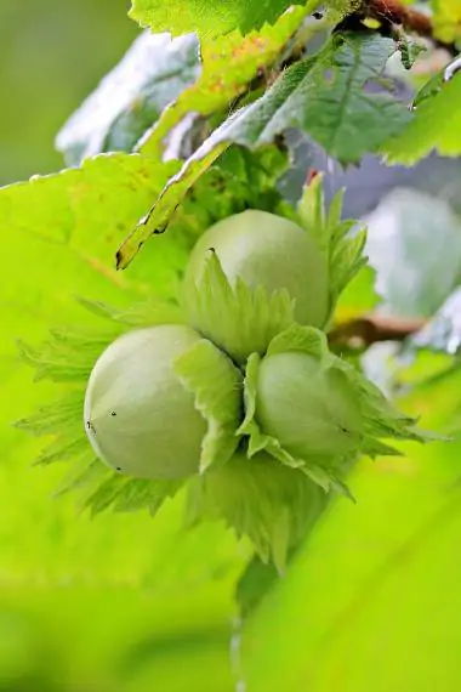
Question: how wide would u say the green hazelnut seen at x=144, y=406 is
Reply in plain English.
Answer: My estimate is 1.8 cm.

